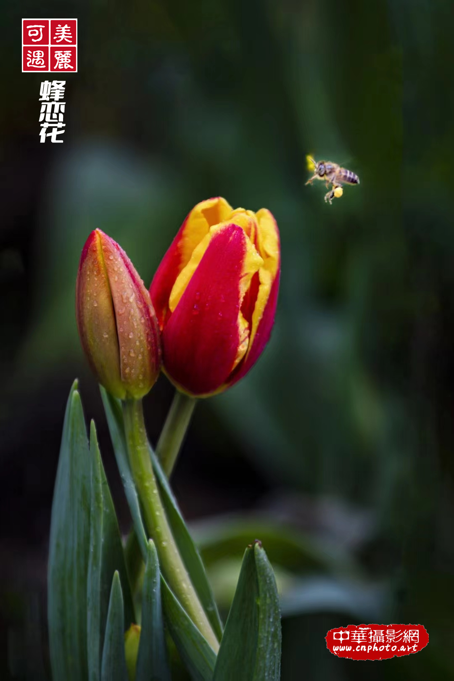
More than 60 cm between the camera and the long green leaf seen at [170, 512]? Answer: no
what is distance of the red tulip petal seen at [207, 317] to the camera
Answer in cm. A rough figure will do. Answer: 33
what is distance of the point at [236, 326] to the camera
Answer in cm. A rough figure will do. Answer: 33
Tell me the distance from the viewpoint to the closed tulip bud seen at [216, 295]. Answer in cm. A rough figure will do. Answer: 32
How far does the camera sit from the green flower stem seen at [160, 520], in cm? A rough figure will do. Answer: 34
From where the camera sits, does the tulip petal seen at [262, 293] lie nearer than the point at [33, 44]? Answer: yes
